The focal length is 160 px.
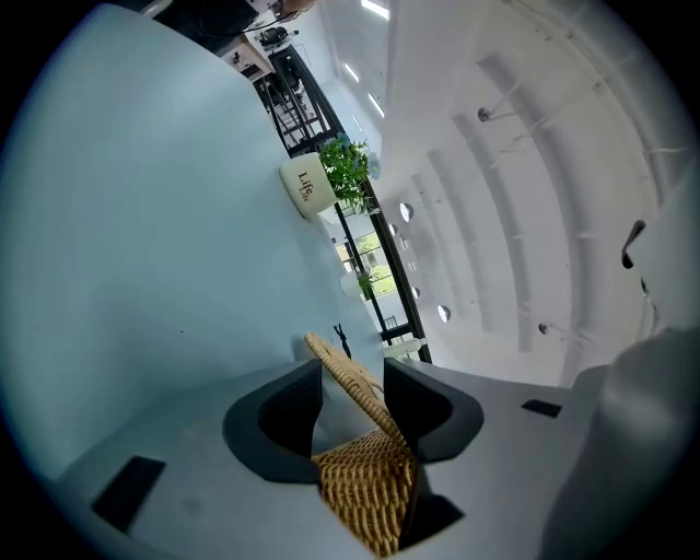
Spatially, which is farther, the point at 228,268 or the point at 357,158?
the point at 357,158

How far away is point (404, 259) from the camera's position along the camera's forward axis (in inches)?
286.75

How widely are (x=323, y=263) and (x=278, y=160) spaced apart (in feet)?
0.78

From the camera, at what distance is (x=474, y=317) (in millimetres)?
4377

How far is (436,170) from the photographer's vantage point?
3.69 metres

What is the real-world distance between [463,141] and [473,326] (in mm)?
5072

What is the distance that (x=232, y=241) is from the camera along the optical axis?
0.11 m

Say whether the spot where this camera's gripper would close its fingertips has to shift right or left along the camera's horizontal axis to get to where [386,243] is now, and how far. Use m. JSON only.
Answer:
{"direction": "right", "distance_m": 0.188}

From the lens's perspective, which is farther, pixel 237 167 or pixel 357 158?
pixel 357 158

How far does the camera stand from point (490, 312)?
143.28 inches

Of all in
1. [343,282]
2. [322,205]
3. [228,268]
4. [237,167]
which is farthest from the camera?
[343,282]

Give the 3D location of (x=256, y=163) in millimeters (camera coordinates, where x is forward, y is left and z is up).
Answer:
(190, 140, 166)

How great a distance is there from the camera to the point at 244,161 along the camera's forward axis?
0.16m

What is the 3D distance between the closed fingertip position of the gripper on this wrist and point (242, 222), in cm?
15.6

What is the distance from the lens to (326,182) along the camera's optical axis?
27.8 centimetres

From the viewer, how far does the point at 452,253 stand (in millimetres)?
4612

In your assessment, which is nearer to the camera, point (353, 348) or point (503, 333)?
point (353, 348)

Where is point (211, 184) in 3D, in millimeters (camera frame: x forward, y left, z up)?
(103, 120, 80)

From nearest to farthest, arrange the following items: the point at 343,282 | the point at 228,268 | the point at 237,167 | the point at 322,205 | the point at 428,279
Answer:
the point at 228,268 < the point at 237,167 < the point at 322,205 < the point at 343,282 < the point at 428,279

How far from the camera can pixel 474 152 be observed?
2389 millimetres

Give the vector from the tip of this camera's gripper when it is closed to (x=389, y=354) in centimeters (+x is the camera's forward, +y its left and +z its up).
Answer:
(62.5, -16.5, -31.1)

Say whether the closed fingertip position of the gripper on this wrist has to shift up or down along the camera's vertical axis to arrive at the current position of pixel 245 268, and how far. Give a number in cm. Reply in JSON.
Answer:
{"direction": "up", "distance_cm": 6.1}

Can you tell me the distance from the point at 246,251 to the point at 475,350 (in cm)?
636.9

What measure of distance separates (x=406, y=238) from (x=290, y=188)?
7.03 metres

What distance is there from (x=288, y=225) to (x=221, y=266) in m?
0.16

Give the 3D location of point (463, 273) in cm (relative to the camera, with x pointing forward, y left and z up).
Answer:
(441.9, -327.7, 13.4)

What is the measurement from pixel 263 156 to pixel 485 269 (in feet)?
15.75
